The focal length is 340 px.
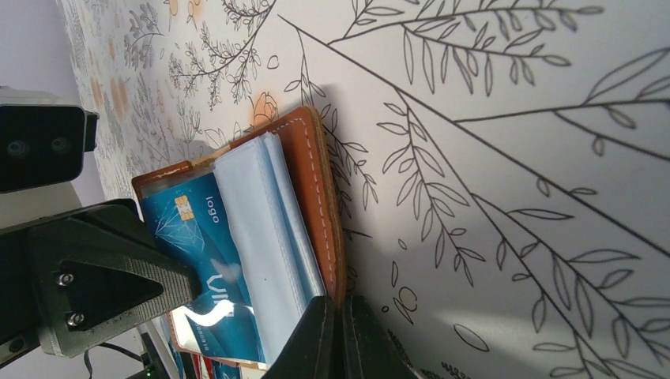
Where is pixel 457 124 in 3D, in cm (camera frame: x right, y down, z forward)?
(2.2, -1.3, 6.2)

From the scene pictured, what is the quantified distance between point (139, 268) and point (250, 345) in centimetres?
6.3

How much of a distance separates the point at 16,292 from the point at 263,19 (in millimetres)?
169

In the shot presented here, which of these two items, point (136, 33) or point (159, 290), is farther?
point (136, 33)

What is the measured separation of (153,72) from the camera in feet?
0.68

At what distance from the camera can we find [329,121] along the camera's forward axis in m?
0.09

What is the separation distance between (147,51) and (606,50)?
0.23 metres

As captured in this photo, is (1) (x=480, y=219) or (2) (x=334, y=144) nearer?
(1) (x=480, y=219)

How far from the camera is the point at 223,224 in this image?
14.1 centimetres

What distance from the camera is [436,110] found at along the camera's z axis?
6.5cm

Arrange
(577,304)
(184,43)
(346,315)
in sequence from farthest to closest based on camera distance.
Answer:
1. (184,43)
2. (346,315)
3. (577,304)

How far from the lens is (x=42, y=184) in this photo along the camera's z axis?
0.17 metres

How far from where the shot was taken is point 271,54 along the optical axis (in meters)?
0.10

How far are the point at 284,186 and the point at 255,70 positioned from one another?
0.05m

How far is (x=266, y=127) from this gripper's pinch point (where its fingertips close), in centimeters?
5.9

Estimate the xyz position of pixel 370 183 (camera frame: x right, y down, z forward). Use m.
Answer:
(0.008, -0.002, 0.084)

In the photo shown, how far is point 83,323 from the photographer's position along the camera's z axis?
0.536ft

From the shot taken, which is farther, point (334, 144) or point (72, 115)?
point (72, 115)

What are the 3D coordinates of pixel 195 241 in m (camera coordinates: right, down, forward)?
(-0.063, 0.022, 0.150)

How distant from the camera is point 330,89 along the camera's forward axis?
0.285 ft

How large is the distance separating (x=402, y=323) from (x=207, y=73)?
0.13 m

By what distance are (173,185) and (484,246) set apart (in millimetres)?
137

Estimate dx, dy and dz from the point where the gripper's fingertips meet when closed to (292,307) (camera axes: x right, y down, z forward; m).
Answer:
(-0.016, 0.002, 0.011)

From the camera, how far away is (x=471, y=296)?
0.07 metres

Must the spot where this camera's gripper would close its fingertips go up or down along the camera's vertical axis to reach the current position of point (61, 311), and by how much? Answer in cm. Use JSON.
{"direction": "down", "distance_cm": 2.3}

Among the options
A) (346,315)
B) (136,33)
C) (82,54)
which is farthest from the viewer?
(82,54)

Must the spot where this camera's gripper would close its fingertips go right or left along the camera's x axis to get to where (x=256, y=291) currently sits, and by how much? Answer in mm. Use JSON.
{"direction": "left", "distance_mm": 32}
